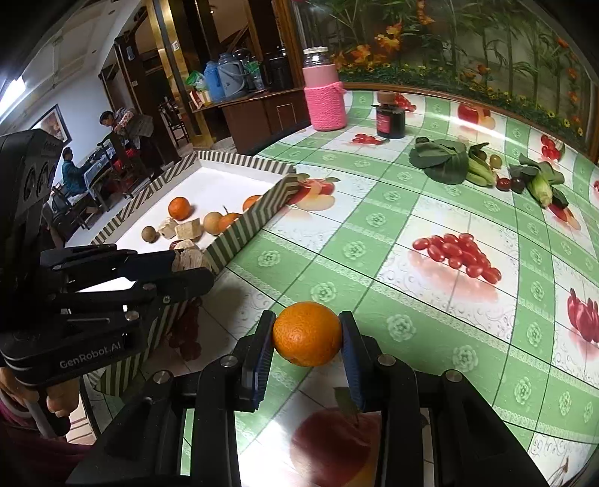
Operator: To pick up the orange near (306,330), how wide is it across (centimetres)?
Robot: 3.2 cm.
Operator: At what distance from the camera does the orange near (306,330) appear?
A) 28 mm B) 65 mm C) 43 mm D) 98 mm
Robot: D
